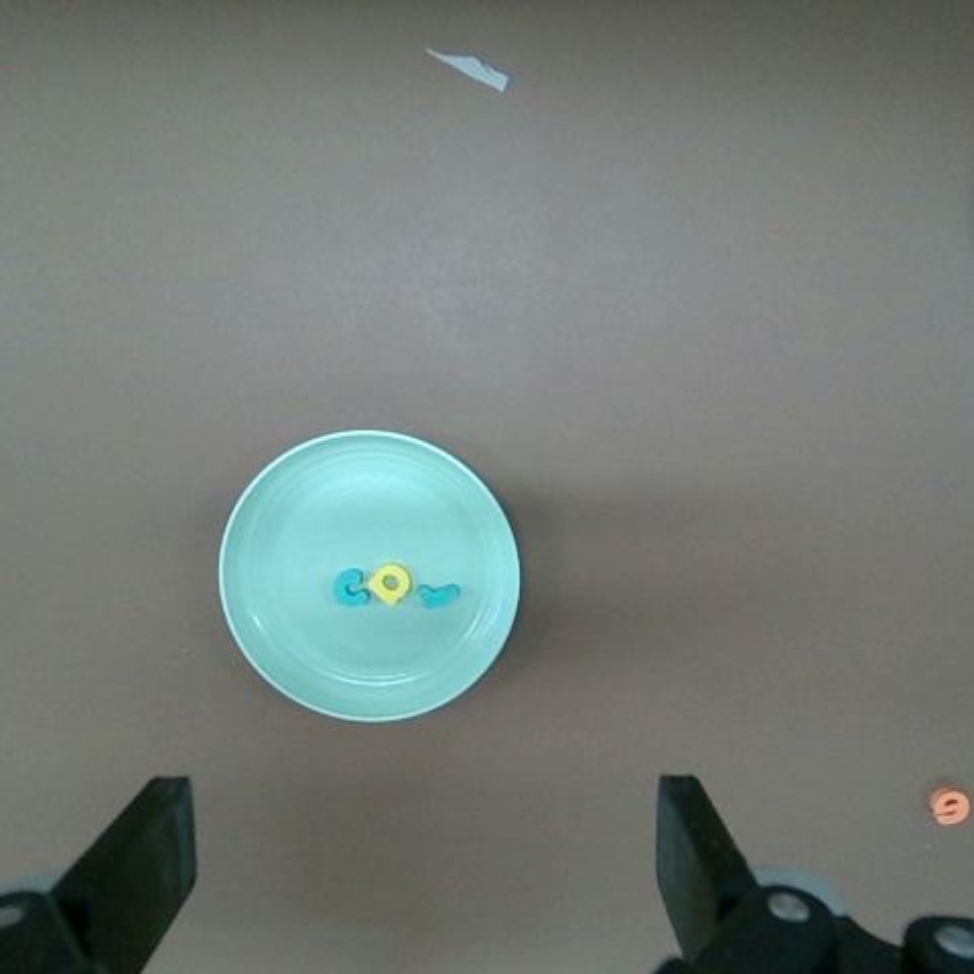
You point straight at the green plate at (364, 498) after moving 6.6 cm to the left and 2.9 cm up.
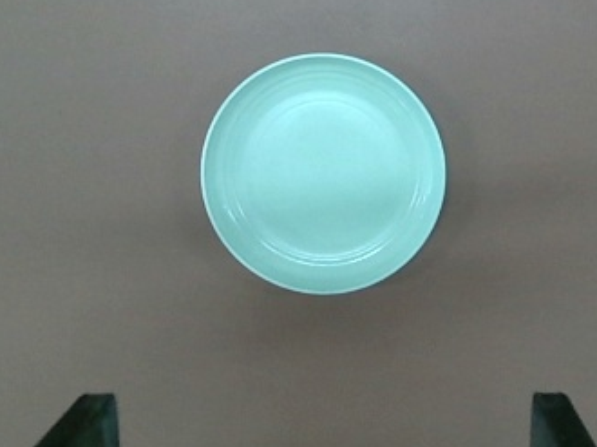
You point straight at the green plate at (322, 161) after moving 3.1 cm to the left and 1.0 cm up.
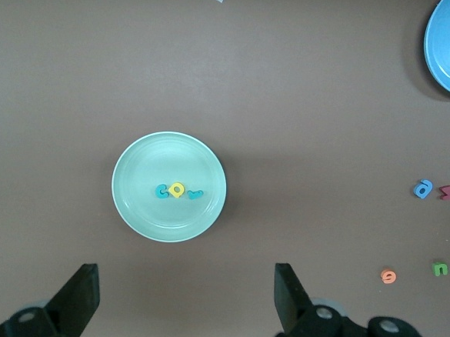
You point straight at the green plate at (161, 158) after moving 6.9 cm to the left and 2.9 cm up.
